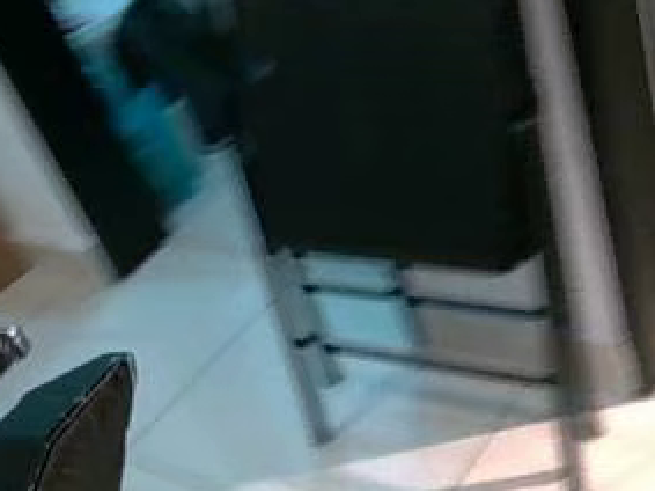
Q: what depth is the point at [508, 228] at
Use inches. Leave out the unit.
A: 36.4
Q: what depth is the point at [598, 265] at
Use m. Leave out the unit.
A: 1.099
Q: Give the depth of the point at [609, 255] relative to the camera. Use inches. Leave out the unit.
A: 41.9
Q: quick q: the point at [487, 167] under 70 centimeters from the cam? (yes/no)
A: No
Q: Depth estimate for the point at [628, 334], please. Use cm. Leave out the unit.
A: 110.4
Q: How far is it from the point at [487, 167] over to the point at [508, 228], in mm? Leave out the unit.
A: 63
